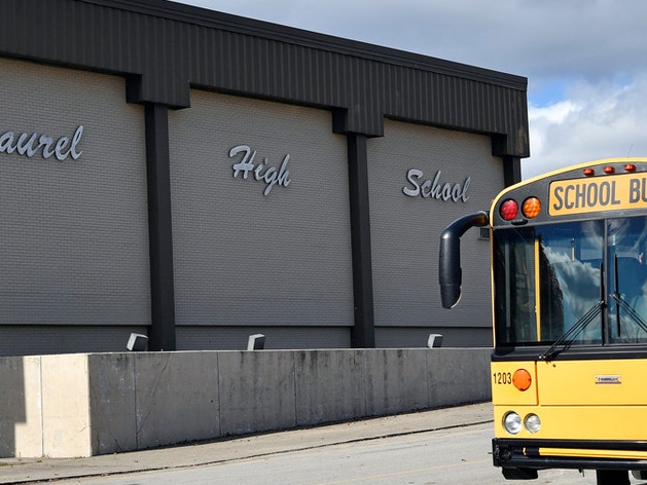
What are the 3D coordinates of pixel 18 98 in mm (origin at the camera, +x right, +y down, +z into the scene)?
(-6681, -3168, 29044)

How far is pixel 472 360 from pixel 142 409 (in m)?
10.4

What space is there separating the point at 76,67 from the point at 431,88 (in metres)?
12.5

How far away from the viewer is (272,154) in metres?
34.7

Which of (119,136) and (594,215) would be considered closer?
(594,215)

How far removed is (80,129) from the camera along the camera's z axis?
99.0 feet

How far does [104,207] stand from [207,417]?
7377 mm

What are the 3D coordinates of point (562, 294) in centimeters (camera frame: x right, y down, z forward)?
(224, 49, 1290)

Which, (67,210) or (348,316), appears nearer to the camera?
(67,210)

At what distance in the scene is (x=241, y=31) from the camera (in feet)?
110

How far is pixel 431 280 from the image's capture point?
3910 cm

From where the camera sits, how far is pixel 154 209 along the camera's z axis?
31.4m

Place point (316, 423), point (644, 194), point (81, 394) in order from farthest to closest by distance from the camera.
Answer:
1. point (316, 423)
2. point (81, 394)
3. point (644, 194)

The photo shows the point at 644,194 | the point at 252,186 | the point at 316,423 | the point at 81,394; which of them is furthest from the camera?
the point at 252,186

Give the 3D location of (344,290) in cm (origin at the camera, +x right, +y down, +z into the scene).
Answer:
(55, 129, 3635)

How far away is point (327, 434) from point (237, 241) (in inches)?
372

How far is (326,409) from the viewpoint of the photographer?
27.8 meters

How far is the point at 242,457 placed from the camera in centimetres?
2164

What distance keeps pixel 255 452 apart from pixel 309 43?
15.6m

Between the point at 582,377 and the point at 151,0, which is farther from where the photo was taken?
the point at 151,0

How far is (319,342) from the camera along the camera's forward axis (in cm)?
3581

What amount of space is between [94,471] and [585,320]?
10088mm

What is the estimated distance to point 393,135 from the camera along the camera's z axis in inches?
1514
